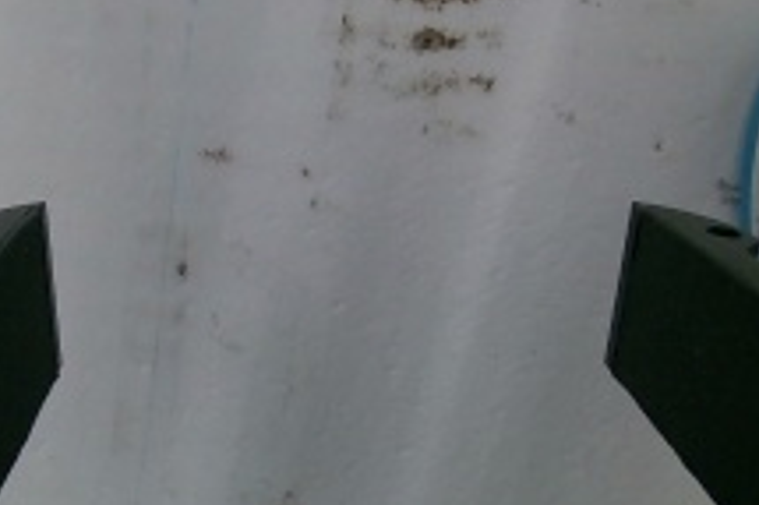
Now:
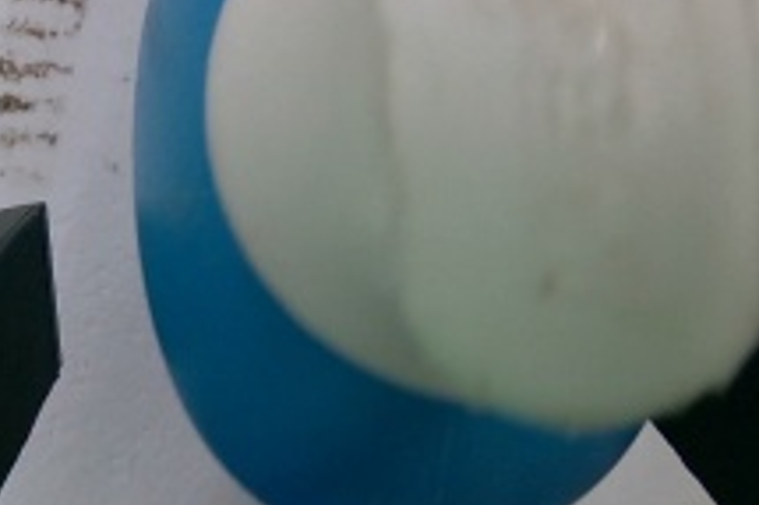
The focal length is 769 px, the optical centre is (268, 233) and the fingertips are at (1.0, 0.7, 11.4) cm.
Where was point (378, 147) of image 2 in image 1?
out of view
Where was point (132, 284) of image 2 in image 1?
[590, 259]
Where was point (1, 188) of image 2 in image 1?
[424, 148]
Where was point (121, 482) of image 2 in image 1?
[575, 478]
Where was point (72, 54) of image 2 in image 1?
out of view
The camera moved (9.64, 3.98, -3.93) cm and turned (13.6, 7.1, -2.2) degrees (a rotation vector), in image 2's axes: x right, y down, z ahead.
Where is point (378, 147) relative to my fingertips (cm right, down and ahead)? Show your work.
Match in image 1: out of view, so can't triangulate
Depth: about 8.3 cm
Right of the camera = (x - centre x) * depth / focal length = (378 - 268) * 8.3 / 769 = 1.2 cm
Down from the camera = (y - centre y) * depth / focal length = (147 - 233) * 8.3 / 769 = -0.9 cm
From the fingertips = (right, down, depth) - fingertips = (1.2, -0.9, 8.3) - (1.0, 0.7, 11.4) = (0.2, -1.6, -3.1) cm
If I closed now, would that point be between the fingertips? no
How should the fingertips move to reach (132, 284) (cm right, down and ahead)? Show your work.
Match in image 1: (590, 259)
Lens distortion: small
Without the rotation = (590, 259) rotated by (-13.6, -7.1, 2.2) degrees = (488, 452)
Parallax in x = 488 - 132 = 356 px
Pixels from centre = 488 - 268 = 220 px
Depth = (focal length * move right - pixels from centre * move ahead) / parallax = (769 * 9.64 - 220 * (-3.93)) / 356 = (7413.16 - (-864.6)) / 356 = 8277.76 / 356 = 23.3 cm
Right of the camera = (x - centre x) * depth / focal length = (132 - 268) * 23.3 / 769 = -4.1 cm
Down from the camera = (y - centre y) * depth / focal length = (284 - 233) * 23.3 / 769 = 1.5 cm
From the fingertips = (right, down, depth) - fingertips = (-4.1, 1.5, 23.3) - (1.0, 0.7, 11.4) = (-5.1, 0.8, 11.9) cm
If I closed now, would that point be between the fingertips? no
